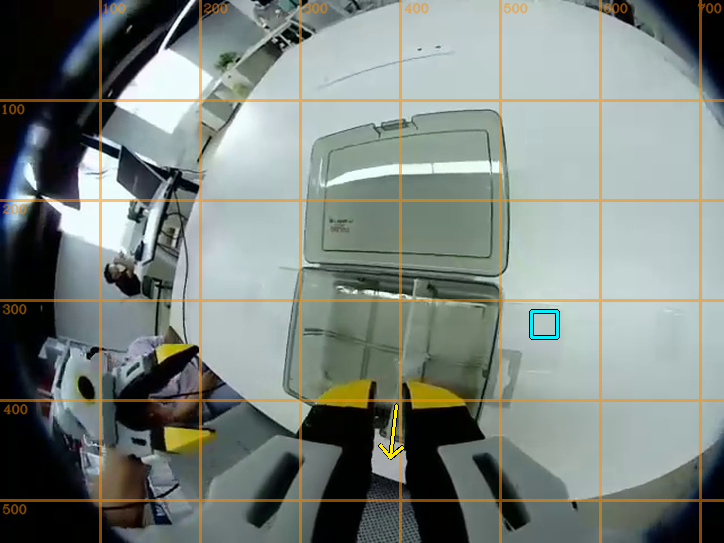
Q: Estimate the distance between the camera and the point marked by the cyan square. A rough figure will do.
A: 15 centimeters
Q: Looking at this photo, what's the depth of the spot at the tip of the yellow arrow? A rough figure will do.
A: 18 centimeters
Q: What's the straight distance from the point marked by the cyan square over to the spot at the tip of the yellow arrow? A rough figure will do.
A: 18 centimeters
